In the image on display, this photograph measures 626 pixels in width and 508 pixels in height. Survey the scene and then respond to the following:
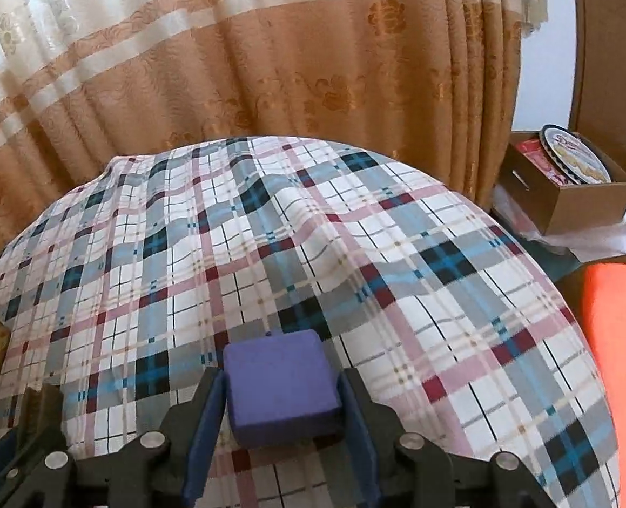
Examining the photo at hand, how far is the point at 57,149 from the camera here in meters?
0.408

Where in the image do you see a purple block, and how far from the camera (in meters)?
[280, 386], 0.106 meters

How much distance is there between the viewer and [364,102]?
588 millimetres

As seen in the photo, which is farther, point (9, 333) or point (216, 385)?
point (9, 333)

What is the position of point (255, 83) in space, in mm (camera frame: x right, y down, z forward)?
(-82, -265, 460)

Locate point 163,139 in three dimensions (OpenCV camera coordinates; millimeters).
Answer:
(-225, -184, 457)

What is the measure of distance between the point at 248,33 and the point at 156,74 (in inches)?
5.68

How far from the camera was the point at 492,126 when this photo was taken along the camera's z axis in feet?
1.932

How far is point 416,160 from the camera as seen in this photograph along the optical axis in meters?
0.677

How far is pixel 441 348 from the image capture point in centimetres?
12.5

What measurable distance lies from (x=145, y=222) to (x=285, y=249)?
0.132 meters

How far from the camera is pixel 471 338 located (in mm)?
125

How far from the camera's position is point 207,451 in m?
0.075

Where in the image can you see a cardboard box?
(584,189)

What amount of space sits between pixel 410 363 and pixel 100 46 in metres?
0.519

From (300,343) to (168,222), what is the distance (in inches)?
6.33

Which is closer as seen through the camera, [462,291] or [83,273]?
[462,291]

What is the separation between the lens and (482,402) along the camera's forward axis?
0.105m

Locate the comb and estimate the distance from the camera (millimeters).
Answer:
[41,408], 121 millimeters

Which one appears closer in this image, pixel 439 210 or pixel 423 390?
pixel 423 390
